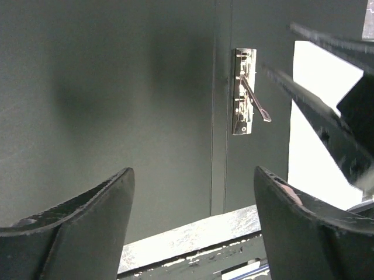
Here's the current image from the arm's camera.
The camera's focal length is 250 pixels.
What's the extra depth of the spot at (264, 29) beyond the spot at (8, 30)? approx. 0.099 m
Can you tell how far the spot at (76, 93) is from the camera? approx. 0.219 m
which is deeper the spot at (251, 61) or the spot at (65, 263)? the spot at (251, 61)
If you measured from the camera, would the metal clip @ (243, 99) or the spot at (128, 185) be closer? the spot at (128, 185)
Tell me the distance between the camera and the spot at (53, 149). approx. 0.222 m
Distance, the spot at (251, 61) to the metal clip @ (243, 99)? approx. 0.044 m
